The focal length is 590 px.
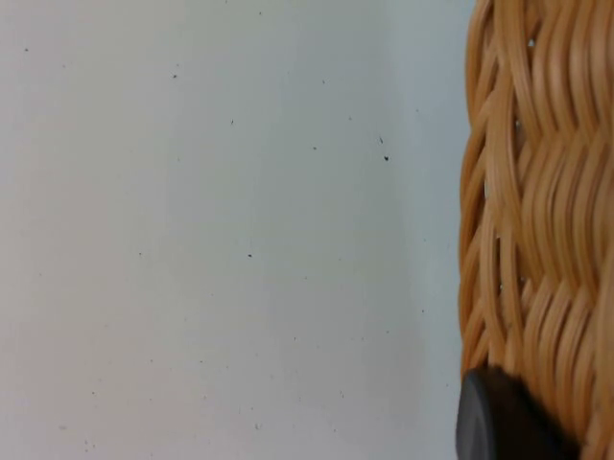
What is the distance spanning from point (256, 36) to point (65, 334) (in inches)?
6.43

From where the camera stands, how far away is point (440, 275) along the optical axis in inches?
12.97

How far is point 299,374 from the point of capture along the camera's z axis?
0.951ft

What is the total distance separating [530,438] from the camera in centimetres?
8.4

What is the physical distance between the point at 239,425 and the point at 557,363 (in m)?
0.205

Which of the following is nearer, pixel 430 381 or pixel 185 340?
pixel 185 340

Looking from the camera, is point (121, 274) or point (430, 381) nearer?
point (121, 274)

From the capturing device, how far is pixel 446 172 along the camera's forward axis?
0.336m

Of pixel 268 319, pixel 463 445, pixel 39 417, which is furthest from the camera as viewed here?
pixel 268 319

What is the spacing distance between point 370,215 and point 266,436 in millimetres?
123

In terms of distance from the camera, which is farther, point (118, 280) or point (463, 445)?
point (118, 280)

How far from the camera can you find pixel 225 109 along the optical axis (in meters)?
0.280

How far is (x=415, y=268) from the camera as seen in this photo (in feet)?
1.057

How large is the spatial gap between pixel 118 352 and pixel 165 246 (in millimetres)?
49

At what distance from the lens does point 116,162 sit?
0.844ft

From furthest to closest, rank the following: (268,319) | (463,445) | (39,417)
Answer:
1. (268,319)
2. (39,417)
3. (463,445)

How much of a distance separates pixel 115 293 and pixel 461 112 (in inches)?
8.52

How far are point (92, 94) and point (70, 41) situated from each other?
0.023 metres

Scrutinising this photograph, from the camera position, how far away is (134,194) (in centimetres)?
26.0

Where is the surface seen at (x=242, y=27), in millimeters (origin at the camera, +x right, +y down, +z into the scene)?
(-33, -103, 286)

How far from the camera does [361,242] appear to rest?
12.09 inches

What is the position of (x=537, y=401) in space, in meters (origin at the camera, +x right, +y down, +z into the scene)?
(0.039, 0.027, 0.101)

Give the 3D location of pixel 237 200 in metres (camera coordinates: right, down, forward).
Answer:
(-0.035, -0.019, 0.280)
